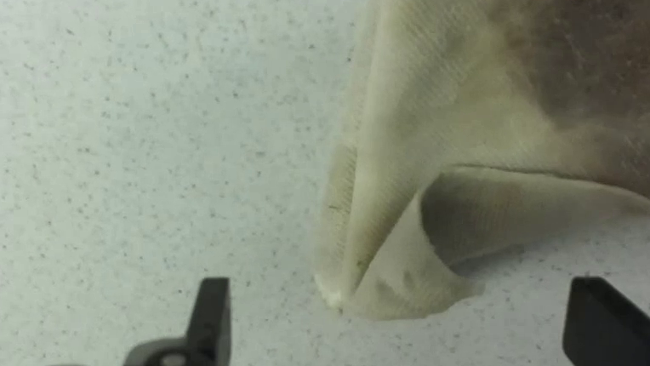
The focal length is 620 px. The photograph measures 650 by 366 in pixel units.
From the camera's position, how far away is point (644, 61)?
0.619ft

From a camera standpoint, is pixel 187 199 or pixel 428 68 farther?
pixel 187 199

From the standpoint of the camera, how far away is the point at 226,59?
9.19 inches

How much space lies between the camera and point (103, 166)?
0.26m

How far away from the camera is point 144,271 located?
28.1 centimetres

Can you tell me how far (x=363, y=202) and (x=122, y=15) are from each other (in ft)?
0.37

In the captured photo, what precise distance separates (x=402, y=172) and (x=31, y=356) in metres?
0.22

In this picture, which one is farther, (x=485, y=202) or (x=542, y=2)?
(x=485, y=202)

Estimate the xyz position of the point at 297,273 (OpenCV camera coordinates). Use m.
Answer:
(-0.012, 0.040, 0.272)

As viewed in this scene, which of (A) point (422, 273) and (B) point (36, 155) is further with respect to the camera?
(B) point (36, 155)

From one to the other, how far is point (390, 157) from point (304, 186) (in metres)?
0.04

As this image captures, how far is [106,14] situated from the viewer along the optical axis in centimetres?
23.0

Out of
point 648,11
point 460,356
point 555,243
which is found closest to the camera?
point 648,11

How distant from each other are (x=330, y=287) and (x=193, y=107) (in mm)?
93

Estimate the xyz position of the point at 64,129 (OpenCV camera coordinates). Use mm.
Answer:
(-108, -22, 253)

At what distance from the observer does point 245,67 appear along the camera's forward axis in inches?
9.21

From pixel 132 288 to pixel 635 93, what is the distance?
0.713ft

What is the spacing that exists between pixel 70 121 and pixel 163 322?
105mm

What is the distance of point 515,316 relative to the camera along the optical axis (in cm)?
26.6

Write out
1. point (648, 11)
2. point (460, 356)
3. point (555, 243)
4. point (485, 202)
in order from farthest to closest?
point (460, 356) → point (555, 243) → point (485, 202) → point (648, 11)

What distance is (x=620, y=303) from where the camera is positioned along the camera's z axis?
14.3cm

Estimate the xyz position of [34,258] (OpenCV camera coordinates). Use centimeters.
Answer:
(-13.8, 3.6, 28.4)

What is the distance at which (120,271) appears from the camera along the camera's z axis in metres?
0.28
